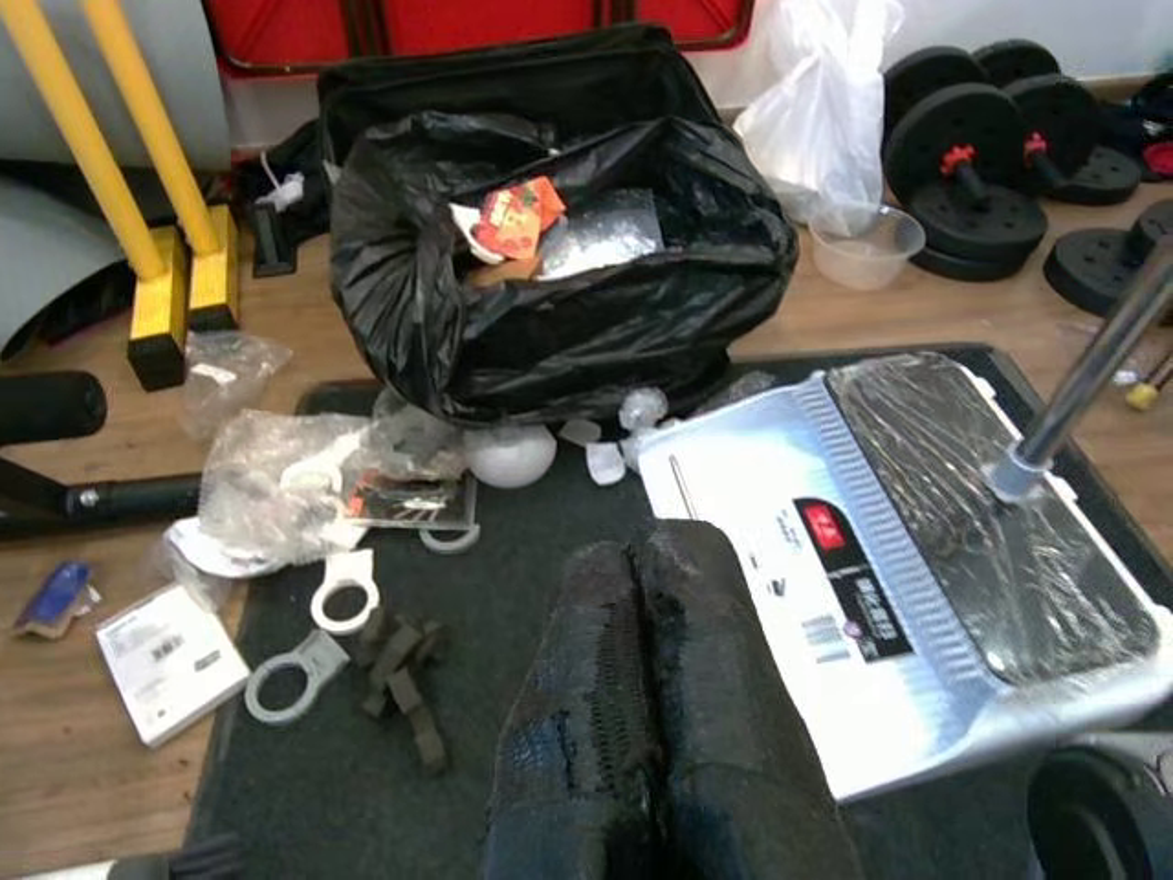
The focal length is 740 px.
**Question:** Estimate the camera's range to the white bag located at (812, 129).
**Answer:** 1.151 m

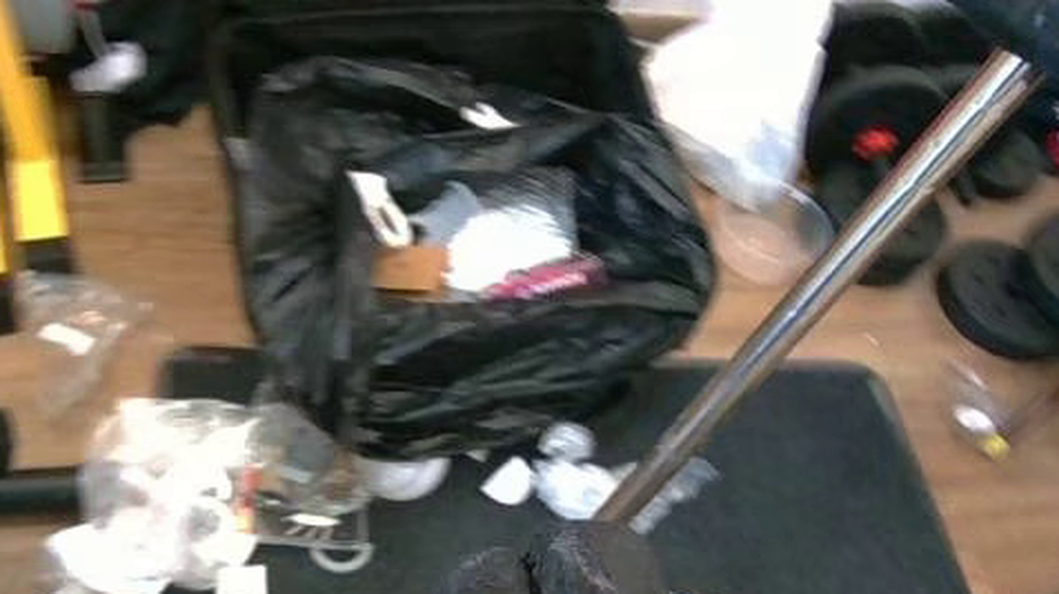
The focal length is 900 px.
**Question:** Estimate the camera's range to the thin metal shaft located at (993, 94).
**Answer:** 0.316 m

